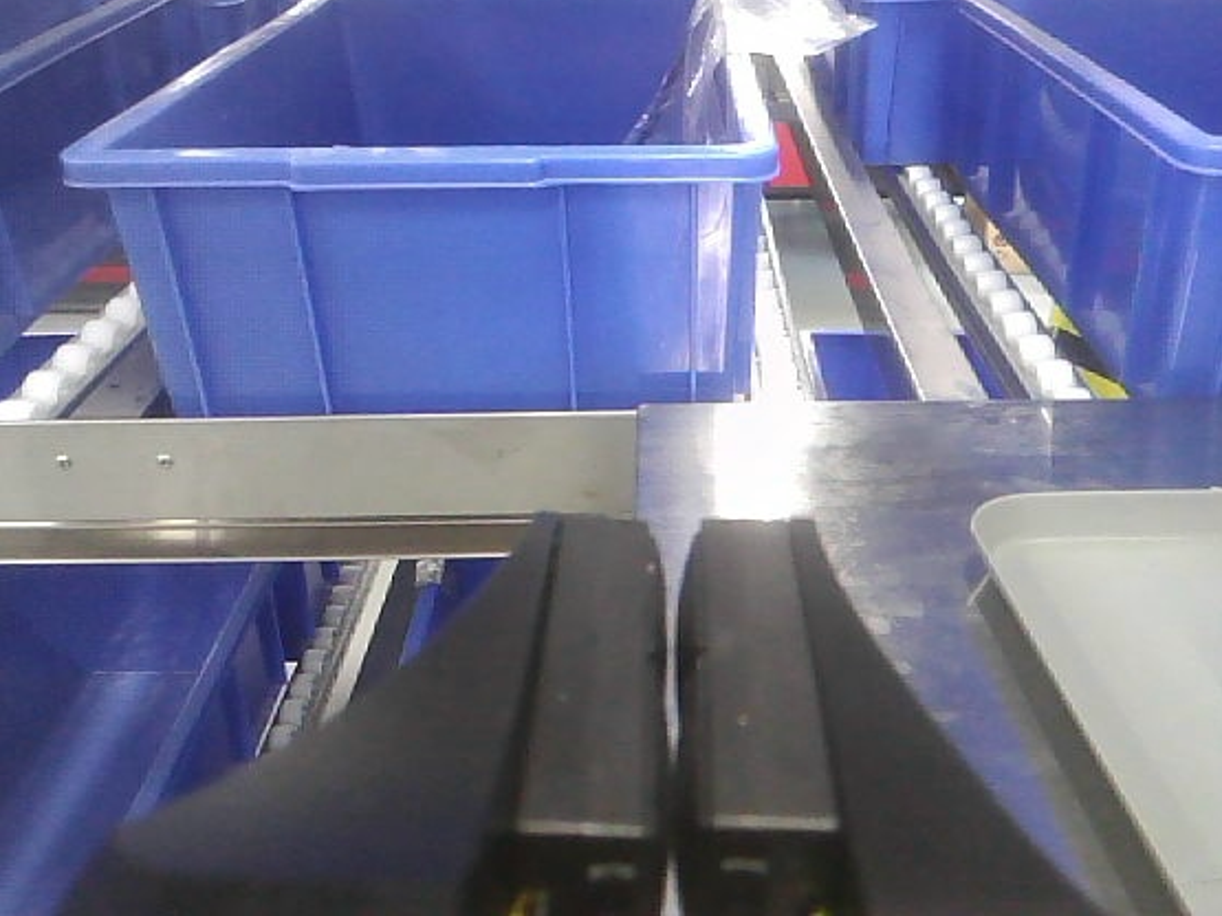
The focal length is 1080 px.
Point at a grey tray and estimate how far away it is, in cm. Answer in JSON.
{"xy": [1108, 597], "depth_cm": 38.7}
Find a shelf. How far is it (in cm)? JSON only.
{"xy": [296, 465], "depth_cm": 59.7}
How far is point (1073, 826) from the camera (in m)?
0.30
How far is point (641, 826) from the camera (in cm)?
7.5
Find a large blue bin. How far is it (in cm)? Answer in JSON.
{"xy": [428, 190], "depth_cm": 52.9}
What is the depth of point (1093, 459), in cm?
49.9
